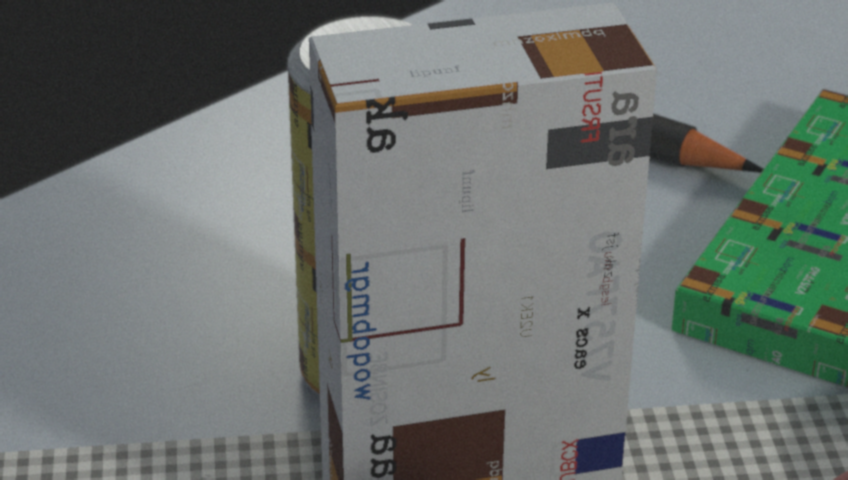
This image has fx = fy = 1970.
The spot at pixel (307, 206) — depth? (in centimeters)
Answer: approximately 65 centimetres
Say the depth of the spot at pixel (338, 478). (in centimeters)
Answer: approximately 62 centimetres
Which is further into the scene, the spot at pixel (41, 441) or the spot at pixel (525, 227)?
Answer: the spot at pixel (41, 441)
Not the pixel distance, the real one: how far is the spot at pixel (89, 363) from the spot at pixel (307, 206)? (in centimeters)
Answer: approximately 12 centimetres
